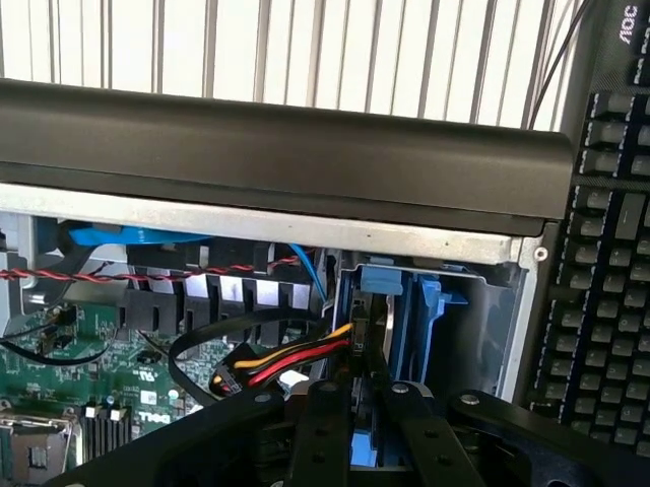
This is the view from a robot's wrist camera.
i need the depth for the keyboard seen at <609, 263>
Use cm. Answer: 27.7
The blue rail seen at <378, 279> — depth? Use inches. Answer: 6.3
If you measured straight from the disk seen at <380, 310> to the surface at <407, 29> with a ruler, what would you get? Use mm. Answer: 225
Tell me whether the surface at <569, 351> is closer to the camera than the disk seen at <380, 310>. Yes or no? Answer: no
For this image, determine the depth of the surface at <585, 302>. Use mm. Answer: 290
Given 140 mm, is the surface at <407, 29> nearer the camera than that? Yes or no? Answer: no
